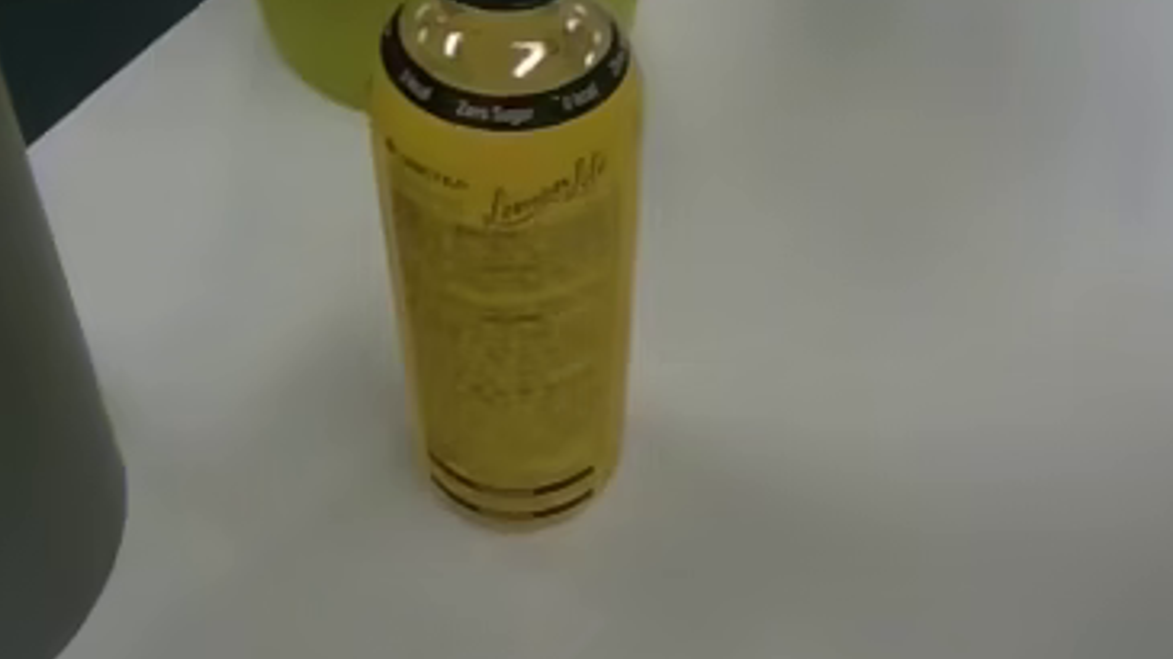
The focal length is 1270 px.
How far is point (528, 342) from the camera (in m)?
0.318
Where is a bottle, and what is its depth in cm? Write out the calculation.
Pixel: (502, 126)
Endpoints: (380, 178), (637, 178)
Apparent span = 637 - 380 = 257 px
Real span: about 5.9 cm
Depth = focal length * real span / apparent span = 1270 * 5.9 / 257 = 29.2 cm
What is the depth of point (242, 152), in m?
0.480
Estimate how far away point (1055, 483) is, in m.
0.422
